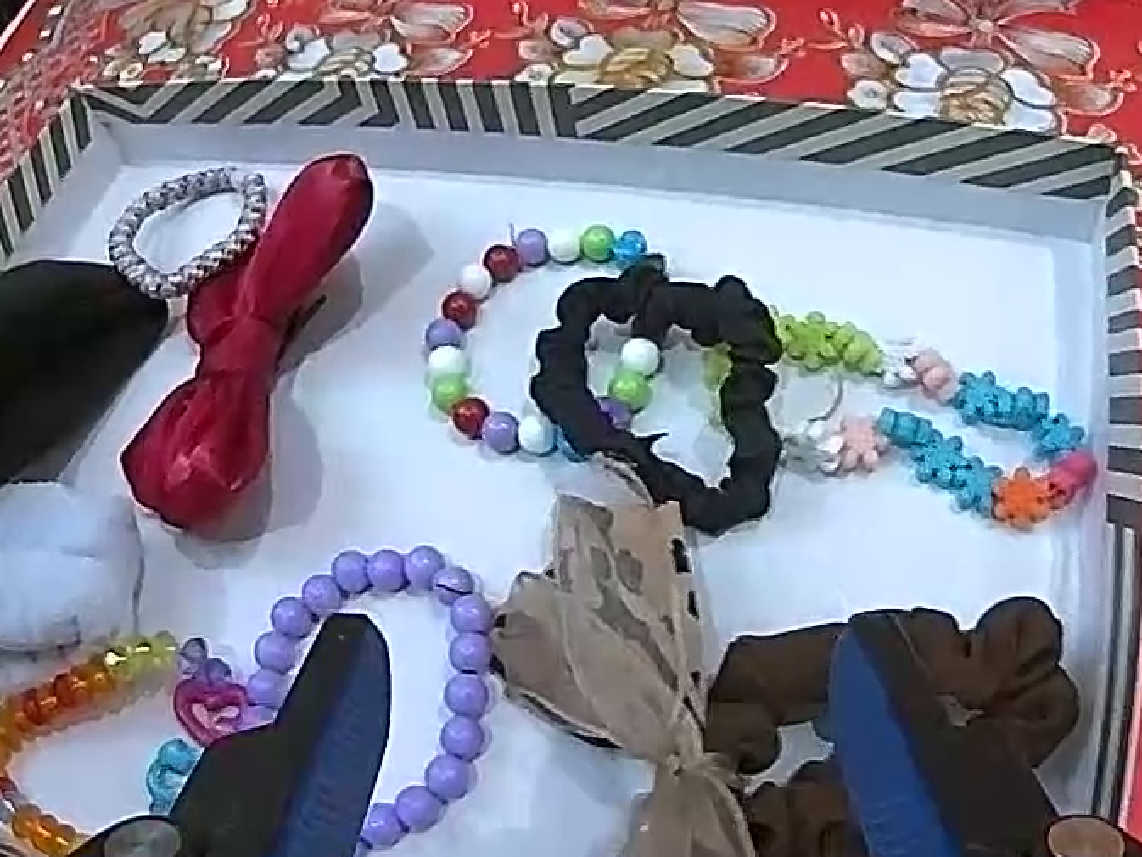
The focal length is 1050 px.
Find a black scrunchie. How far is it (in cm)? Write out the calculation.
Pixel: (645, 301)
Opposite edges: (620, 464), (745, 287)
Size in the image = √((745 - 620)² + (464 - 287)²) = 217 px
Real size ≈ 5.0 cm
Depth = focal length × real size / size in the image = 1050 × 5.0 / 217 = 24.2 cm
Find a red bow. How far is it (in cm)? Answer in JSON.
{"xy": [202, 447], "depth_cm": 24.6}
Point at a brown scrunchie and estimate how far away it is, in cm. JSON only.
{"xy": [1003, 669], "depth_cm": 18.0}
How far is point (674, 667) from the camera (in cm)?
18.9
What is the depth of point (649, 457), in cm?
22.9
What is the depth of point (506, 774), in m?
0.21
